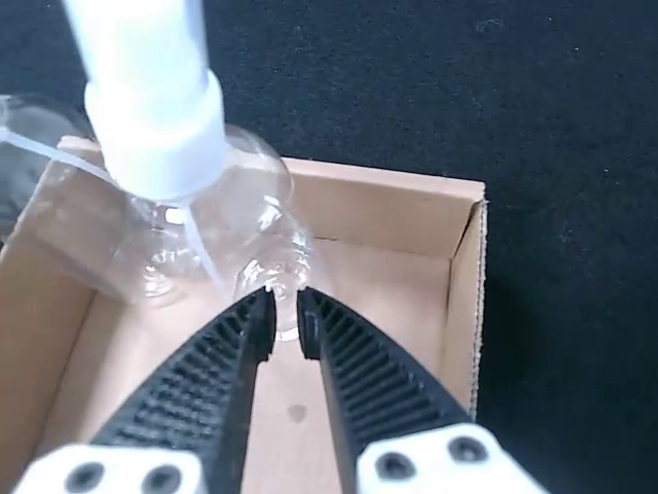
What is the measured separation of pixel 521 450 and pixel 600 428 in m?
0.028

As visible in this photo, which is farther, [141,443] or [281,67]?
[281,67]

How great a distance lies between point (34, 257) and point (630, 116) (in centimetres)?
24.9

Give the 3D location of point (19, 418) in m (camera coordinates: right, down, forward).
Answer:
(-0.113, 0.065, 0.172)

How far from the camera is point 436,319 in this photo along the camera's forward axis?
0.593 feet

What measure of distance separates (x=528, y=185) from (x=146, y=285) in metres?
0.169

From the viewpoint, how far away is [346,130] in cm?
22.3

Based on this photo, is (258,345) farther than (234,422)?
Yes

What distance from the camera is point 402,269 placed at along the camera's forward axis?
0.191m

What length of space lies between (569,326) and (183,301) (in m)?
0.154

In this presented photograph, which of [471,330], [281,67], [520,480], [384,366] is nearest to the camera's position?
[520,480]

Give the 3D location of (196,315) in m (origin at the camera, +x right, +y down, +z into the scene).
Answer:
(-0.054, 0.031, 0.198)

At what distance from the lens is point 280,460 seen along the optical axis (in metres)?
0.171

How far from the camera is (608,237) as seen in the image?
0.185 m

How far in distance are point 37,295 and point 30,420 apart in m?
0.048

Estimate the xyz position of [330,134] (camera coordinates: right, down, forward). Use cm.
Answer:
(0.3, -5.2, 22.3)

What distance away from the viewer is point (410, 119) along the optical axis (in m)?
0.219

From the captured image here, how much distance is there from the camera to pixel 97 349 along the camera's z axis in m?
0.197

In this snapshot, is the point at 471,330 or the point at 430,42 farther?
the point at 430,42

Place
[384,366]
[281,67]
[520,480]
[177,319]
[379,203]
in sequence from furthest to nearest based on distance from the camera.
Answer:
[281,67] > [177,319] > [379,203] > [384,366] > [520,480]

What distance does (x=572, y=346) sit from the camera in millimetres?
172

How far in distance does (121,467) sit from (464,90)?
0.208 m

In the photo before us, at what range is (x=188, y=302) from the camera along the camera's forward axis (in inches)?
7.90
